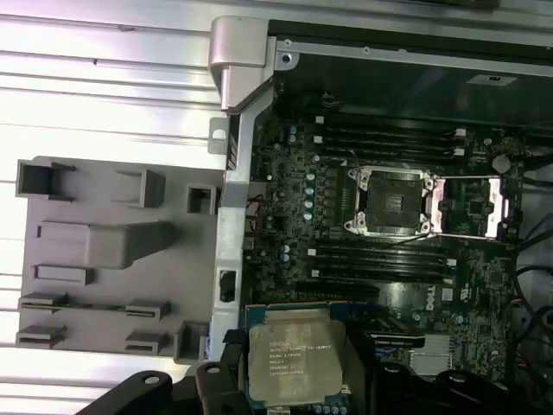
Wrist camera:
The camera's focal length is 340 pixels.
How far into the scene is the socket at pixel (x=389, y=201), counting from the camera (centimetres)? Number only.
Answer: 36.6
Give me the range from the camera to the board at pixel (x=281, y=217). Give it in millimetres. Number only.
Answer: 366
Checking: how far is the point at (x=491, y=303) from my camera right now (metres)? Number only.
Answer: 0.374
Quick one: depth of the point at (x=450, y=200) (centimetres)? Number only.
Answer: 37.2
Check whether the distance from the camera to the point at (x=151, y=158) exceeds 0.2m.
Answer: Yes
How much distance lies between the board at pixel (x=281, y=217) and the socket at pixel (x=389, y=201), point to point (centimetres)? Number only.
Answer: 11.7
